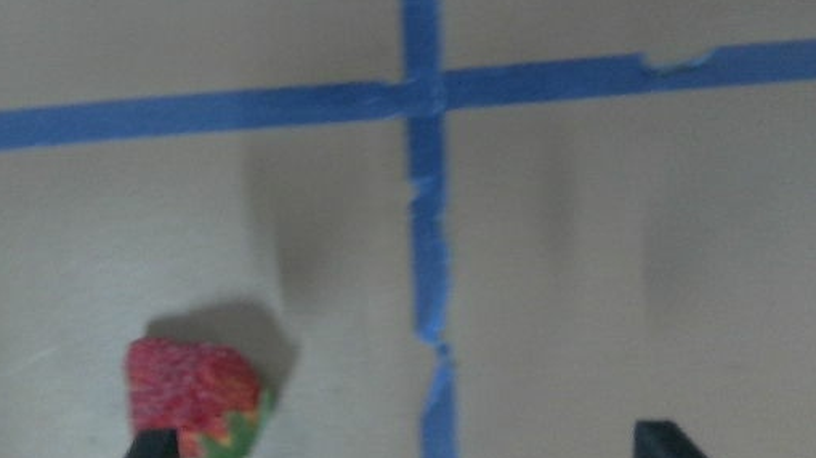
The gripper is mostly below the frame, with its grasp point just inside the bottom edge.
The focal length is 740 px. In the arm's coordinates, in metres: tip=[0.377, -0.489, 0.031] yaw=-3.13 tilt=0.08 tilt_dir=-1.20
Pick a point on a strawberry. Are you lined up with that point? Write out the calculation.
Strawberry: at (199, 388)
Spot straight below the gripper: (397, 393)
Offset right in the image ~ -0.045 m
Offset up in the image ~ 0.010 m
Image right, in the arm's axes = (cos(yaw), sin(yaw)) = (cos(-3.13), sin(-3.13)) = (-1.000, -0.012)
Image up, in the arm's axes = (-sin(yaw), cos(yaw)) = (0.012, -1.000)
Move = offset right * image right + offset up * image up = -0.045 * (-1.000, -0.012) + 0.010 * (0.012, -1.000) = (0.045, -0.009) m
Goal = tip + move = (0.377, -0.489) + (0.045, -0.009) = (0.422, -0.498) m
Distance to move = sqrt(0.045**2 + (-0.009)**2) = 0.046 m
Lined up (within 0.02 m)? 0.046 >= 0.02, so no
